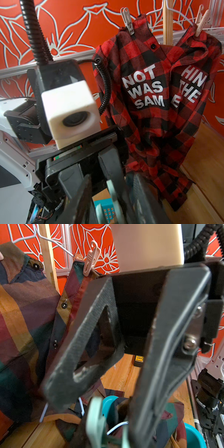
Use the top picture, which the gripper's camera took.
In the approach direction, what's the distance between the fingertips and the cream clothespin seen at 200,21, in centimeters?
34.5 cm
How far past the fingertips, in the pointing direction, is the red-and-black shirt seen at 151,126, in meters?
0.310 m
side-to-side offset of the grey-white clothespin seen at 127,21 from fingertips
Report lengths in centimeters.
right: 3.0 cm
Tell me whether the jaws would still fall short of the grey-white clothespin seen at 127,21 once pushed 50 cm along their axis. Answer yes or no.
no
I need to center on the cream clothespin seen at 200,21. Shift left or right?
right
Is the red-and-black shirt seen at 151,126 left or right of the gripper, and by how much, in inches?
right: 5.2 in
